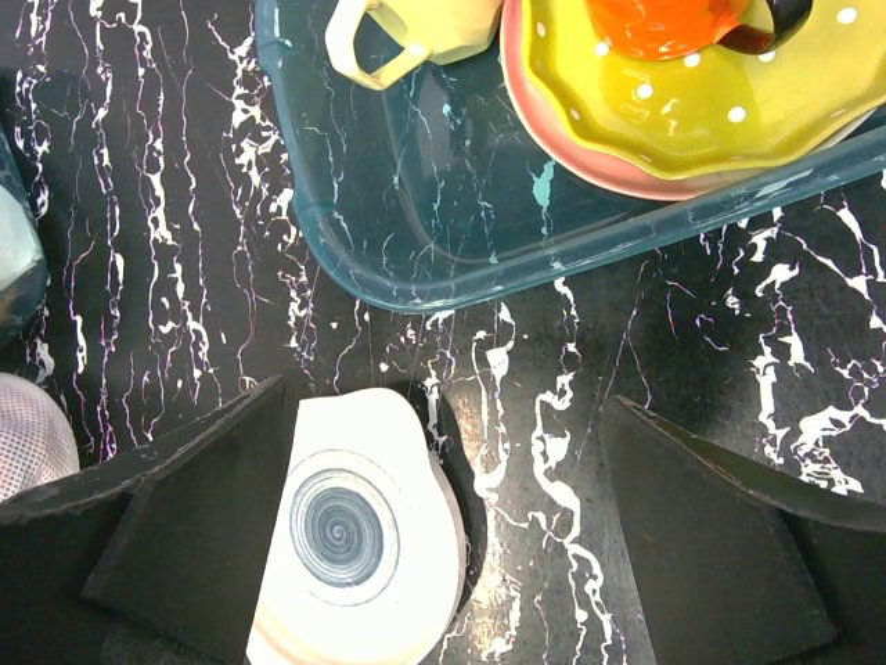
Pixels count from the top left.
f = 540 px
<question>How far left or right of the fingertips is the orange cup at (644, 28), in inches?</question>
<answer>3.7 in to the right</answer>
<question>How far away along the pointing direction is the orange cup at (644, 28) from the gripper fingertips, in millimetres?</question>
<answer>About 191 mm</answer>
